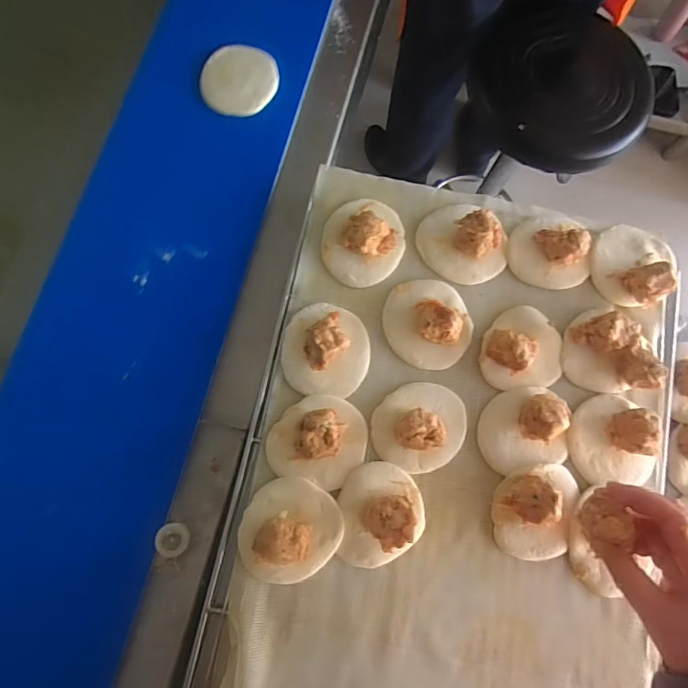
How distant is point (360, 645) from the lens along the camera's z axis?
408 millimetres

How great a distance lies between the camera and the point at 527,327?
1.513ft

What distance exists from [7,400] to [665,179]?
188.7 centimetres

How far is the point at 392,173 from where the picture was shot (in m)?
1.316

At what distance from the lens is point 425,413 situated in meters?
0.419

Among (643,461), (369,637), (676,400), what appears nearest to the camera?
(369,637)

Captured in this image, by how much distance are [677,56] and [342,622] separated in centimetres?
182.6

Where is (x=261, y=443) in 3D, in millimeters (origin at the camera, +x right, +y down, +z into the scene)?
(-77, 94, 433)

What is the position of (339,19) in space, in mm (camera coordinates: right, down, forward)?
(-5, -408, 581)

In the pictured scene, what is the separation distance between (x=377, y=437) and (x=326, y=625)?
0.171 meters

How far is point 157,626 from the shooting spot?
0.442 meters

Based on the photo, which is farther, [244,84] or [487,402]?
[244,84]

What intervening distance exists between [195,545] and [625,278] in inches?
20.27

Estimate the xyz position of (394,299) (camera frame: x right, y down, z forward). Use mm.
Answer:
(52, -45, 468)

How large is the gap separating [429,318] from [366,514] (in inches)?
7.38

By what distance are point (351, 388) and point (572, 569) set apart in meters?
0.262

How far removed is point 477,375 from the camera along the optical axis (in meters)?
0.467

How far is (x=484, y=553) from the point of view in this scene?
0.429 m

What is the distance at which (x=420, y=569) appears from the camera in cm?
42.4

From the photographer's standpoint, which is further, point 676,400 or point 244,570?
point 676,400

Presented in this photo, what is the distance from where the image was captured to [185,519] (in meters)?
0.459

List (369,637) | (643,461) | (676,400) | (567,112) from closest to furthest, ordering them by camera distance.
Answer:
(369,637), (643,461), (676,400), (567,112)

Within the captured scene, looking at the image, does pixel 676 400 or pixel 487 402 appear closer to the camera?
pixel 487 402
